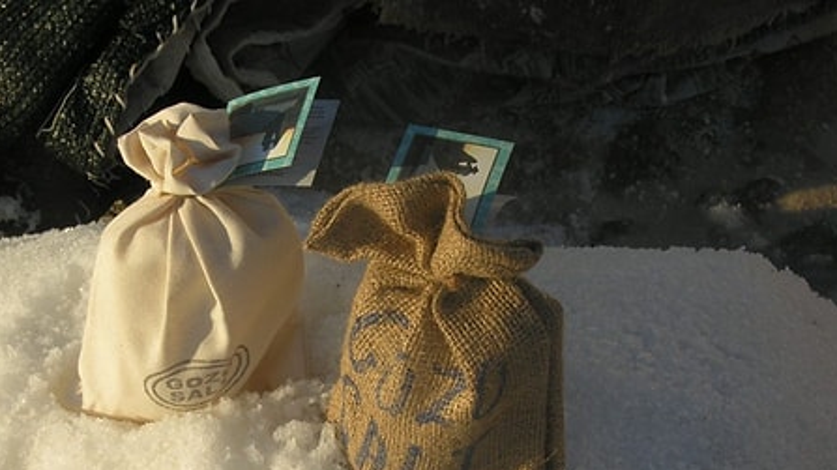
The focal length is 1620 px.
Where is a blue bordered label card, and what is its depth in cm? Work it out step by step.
Pixel: (457, 161)
Edge pixels: (401, 141), (500, 182)
Span in pixels = √((500 - 401)² + (182 - 141)²) = 107 px
Real span ≈ 5.6 cm
Depth = focal length · real span / span in pixels = 1620 · 5.6 / 107 = 84.8 cm
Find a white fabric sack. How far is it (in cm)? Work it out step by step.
Pixel: (191, 279)
Edge pixels: (176, 411), (210, 111)
Span in pixels = √((210 - 176)² + (411 - 111)²) = 302 px
Real span ≈ 15.8 cm
Depth = focal length · real span / span in pixels = 1620 · 15.8 / 302 = 84.8 cm
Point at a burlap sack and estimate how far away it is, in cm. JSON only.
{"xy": [446, 360], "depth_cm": 77.9}
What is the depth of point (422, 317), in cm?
78.3
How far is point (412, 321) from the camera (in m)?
0.78
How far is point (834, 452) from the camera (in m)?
0.95
